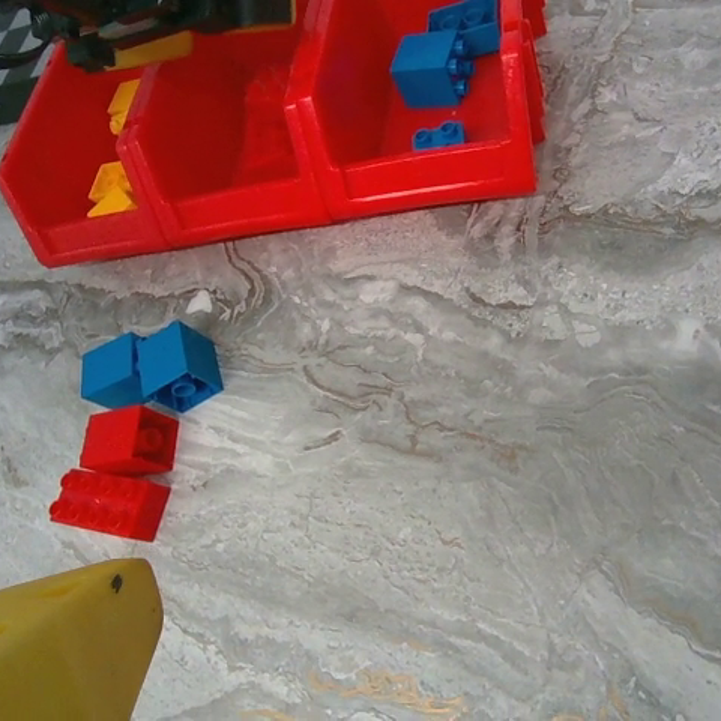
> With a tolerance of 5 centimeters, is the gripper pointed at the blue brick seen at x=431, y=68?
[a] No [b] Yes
[a]
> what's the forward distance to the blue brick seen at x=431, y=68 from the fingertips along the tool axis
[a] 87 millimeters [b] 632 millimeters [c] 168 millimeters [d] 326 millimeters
[d]
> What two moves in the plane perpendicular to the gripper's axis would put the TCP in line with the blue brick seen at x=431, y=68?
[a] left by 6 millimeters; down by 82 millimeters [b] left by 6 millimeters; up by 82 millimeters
[b]
